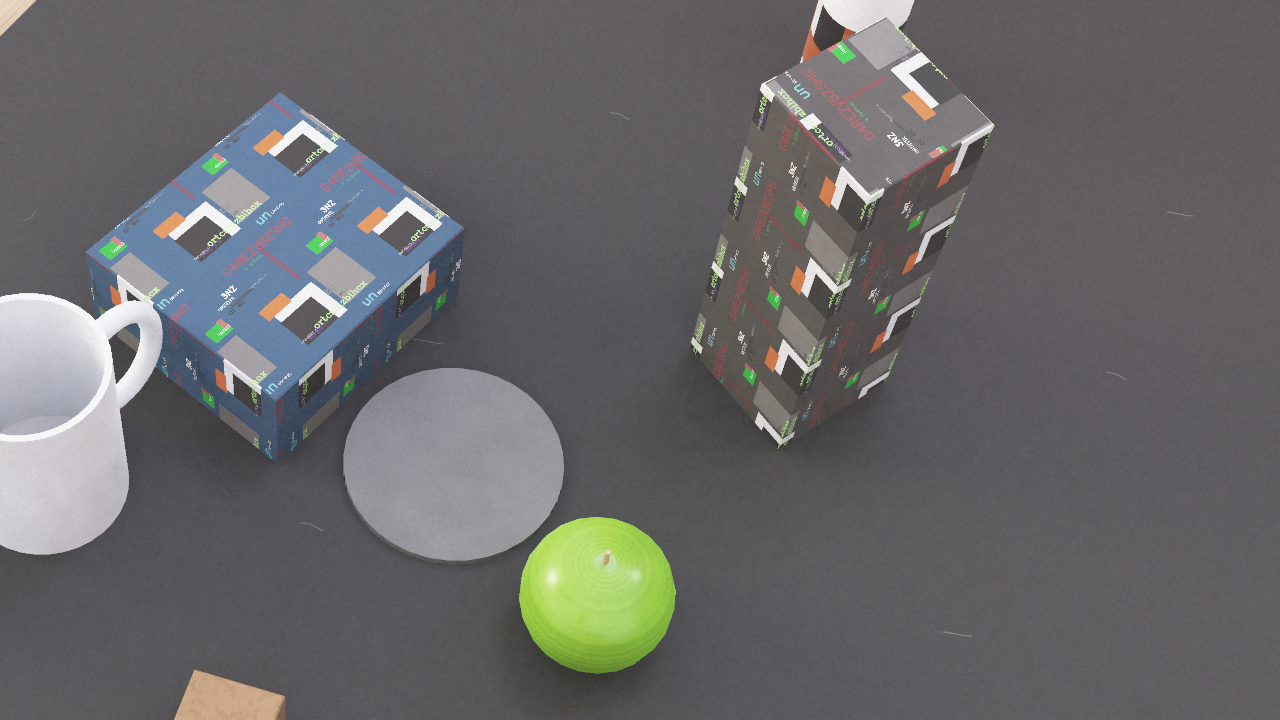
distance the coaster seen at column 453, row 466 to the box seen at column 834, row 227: 9 inches.
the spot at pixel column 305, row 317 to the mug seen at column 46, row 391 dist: 5 inches.
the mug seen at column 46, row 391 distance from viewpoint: 40 inches.
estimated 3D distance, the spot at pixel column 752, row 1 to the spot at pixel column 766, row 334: 11 inches.
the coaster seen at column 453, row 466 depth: 41 inches.
